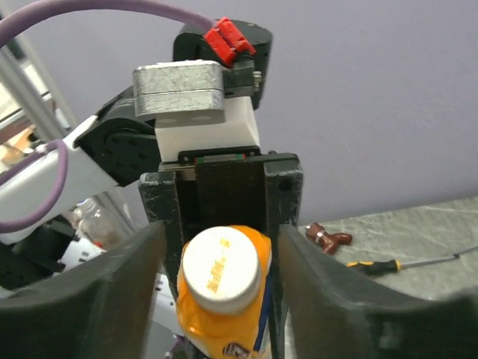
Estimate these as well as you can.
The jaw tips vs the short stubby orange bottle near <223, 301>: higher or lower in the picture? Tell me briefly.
In the picture, the jaw tips appear higher than the short stubby orange bottle near <223, 301>.
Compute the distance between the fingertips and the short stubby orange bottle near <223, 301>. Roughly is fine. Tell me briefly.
0.03 m, roughly.
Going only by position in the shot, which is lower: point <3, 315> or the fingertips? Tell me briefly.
Point <3, 315> is lower in the shot.
